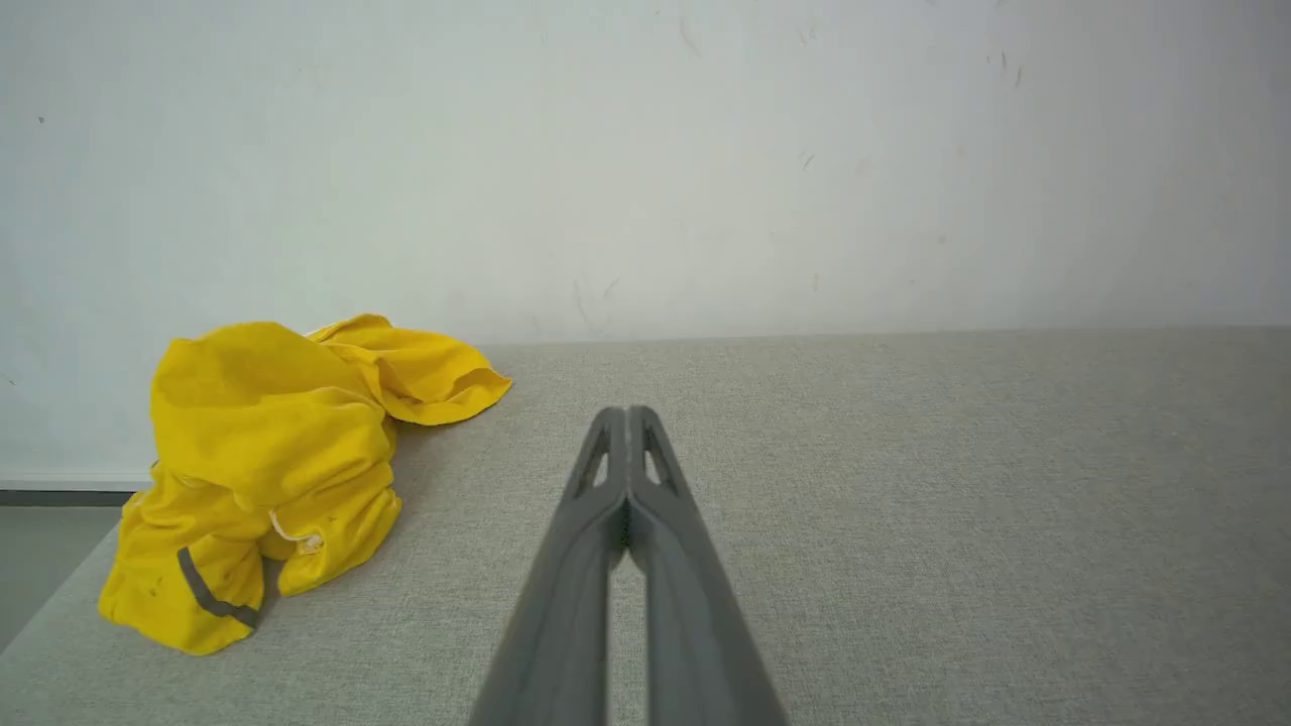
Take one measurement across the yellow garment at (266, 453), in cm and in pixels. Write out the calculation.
Physical size: about 21.4 cm
Opposite edges: (127, 624), (380, 316)
Apparent size = sqrt((380 - 127)^2 + (624 - 316)^2) = 399 px
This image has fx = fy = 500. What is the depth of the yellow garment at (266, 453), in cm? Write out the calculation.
Distance from the camera = focal length * physical size / apparent size = 500 * 21.4 / 399 = 26.8 cm
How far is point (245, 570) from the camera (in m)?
0.229
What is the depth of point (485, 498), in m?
0.281
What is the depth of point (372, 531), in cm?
25.2
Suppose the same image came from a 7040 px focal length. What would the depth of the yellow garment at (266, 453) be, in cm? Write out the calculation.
Distance from the camera = focal length * physical size / apparent size = 7040 * 21.4 / 399 = 377.6 cm
